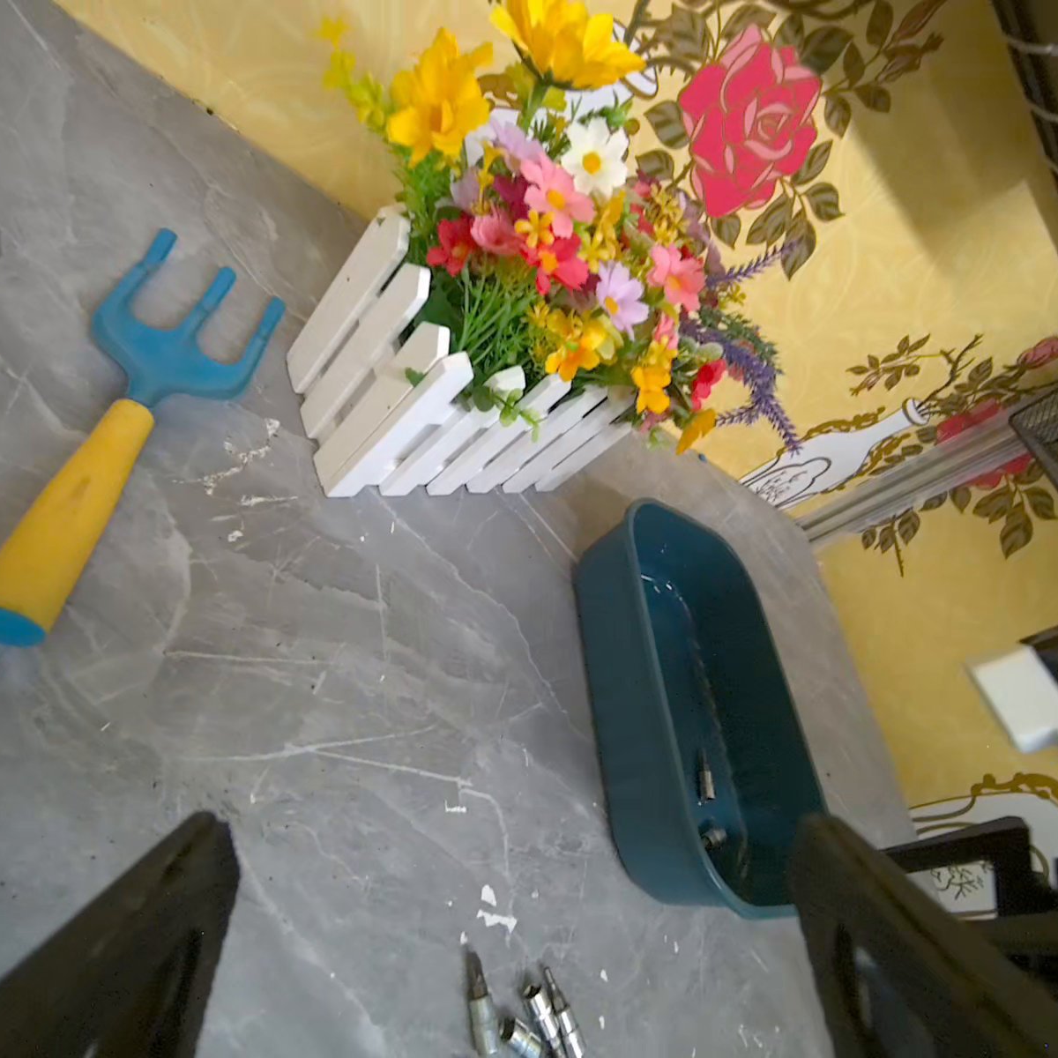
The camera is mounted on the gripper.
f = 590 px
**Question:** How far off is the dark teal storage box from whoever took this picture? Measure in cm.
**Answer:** 47.8

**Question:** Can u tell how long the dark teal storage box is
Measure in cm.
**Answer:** 24.2

